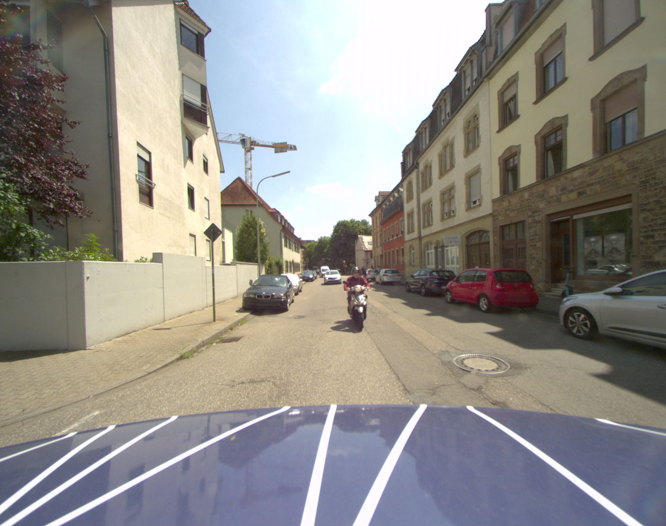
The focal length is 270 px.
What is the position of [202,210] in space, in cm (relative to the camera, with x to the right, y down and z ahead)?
(-796, -318, 1634)

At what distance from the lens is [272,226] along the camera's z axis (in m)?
33.4

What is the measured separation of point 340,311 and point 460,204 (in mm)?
12209

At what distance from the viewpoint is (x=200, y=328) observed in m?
7.44

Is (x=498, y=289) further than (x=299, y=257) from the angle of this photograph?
No

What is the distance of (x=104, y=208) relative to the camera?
8454 mm

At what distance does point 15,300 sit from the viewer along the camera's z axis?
4.87 m

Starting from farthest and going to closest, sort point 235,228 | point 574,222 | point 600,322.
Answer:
point 235,228
point 574,222
point 600,322

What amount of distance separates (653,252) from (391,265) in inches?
1157

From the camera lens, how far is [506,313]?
919cm

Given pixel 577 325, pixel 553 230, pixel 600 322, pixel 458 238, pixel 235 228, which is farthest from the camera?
pixel 235 228

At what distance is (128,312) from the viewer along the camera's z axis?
6.29 m

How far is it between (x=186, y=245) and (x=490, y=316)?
1389 cm

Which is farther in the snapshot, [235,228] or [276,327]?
[235,228]

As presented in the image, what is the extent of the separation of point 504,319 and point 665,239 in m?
4.35

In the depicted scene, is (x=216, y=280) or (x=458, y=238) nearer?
(x=216, y=280)

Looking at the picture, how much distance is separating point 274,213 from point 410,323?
3071 cm

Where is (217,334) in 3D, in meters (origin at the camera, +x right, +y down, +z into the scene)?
(-2.97, 1.86, 6.81)

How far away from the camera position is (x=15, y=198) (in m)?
5.47

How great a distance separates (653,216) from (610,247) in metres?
1.58

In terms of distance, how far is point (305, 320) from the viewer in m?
8.83

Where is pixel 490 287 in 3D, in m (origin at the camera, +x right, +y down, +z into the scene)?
(4.96, 0.79, 8.31)

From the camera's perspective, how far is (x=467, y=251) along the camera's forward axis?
17.1 m
